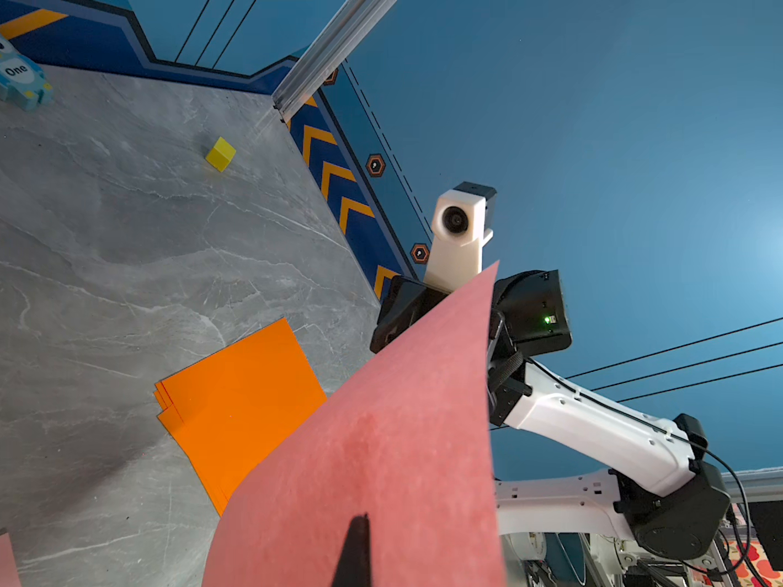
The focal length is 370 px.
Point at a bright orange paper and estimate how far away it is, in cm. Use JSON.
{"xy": [238, 401], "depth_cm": 48.5}
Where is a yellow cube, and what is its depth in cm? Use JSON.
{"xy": [224, 153], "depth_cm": 57.1}
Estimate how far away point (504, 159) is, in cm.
66.7
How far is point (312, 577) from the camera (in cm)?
9.6
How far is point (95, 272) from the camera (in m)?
0.407
